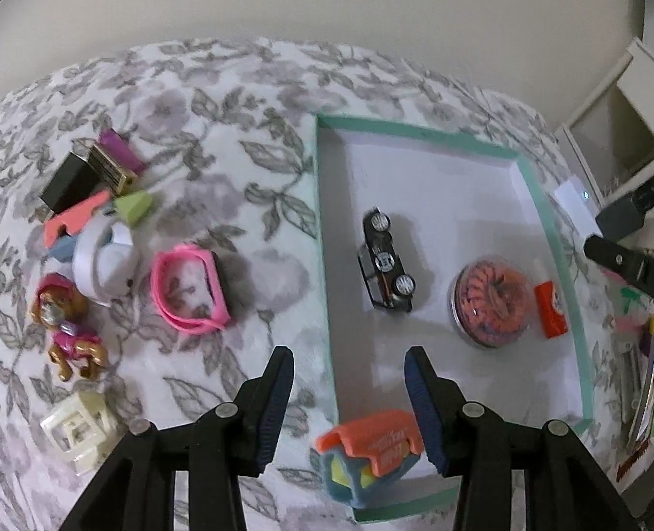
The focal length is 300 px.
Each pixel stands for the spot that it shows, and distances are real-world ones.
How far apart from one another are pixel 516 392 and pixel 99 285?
0.314m

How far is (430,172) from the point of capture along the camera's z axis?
0.258 metres

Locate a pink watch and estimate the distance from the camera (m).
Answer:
(188, 289), 0.187 m

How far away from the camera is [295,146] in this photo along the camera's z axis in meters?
0.248

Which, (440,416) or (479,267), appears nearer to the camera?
(440,416)

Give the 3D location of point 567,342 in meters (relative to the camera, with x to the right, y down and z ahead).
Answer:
(0.227, 0.071, 0.206)

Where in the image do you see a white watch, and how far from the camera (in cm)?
(106, 260), 17.3 cm

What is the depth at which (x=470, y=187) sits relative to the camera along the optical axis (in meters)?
0.261

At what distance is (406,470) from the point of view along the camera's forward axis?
134mm

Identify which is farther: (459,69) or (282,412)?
(459,69)

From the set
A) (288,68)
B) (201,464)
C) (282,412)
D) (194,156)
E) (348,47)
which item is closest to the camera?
(201,464)

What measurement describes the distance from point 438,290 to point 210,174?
203 mm

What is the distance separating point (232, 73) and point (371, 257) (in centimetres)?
27.6

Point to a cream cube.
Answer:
(82, 430)

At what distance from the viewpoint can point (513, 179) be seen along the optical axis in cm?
27.9

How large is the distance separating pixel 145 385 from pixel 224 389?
5.7 centimetres

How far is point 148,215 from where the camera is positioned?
0.663ft

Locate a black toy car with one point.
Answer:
(387, 265)

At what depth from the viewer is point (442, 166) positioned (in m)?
0.265

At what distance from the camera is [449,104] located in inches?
12.64

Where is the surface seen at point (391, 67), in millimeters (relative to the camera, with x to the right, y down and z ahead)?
(82, -270, 333)
